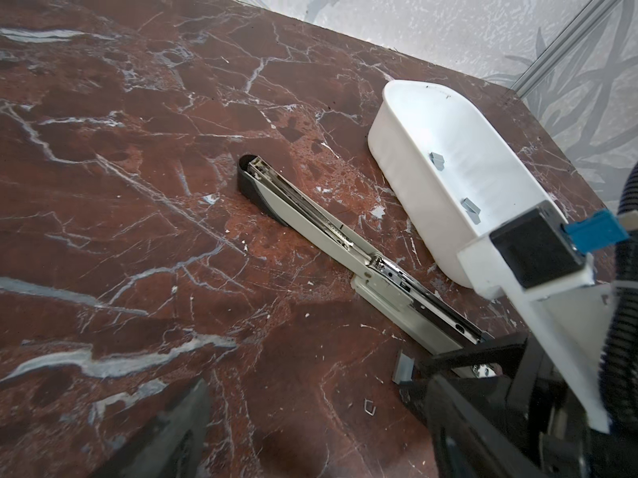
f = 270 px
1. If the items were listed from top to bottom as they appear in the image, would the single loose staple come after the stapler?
Yes.
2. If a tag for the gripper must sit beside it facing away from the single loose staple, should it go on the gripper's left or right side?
Left.
